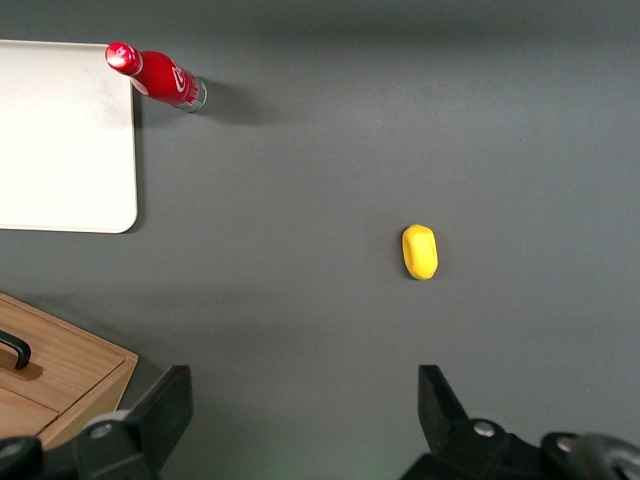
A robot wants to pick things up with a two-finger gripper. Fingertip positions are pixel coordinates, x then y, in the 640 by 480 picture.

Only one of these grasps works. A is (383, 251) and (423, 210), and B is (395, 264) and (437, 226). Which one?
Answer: B

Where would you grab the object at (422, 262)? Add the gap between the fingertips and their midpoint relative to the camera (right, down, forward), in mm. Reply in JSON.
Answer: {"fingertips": [[396, 253], [439, 246]], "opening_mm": 64, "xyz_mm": [139, 15, 577]}

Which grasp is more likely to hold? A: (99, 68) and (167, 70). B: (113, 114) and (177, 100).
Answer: A

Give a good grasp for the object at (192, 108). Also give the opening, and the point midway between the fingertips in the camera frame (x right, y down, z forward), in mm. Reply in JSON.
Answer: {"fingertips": [[132, 91], [153, 48]], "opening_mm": 50, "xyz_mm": [-192, -180, 403]}

